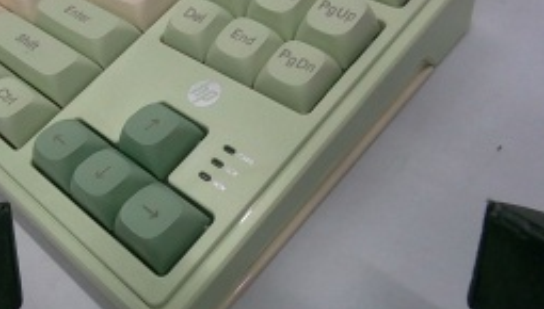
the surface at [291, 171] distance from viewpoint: 0.120 m
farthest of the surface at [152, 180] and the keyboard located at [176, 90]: the keyboard located at [176, 90]
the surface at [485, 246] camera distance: 0.087 m
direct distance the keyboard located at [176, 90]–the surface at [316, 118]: 0.042 m
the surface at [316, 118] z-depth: 0.127 m
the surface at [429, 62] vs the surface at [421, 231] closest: the surface at [421, 231]
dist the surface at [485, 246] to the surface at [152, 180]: 0.074 m
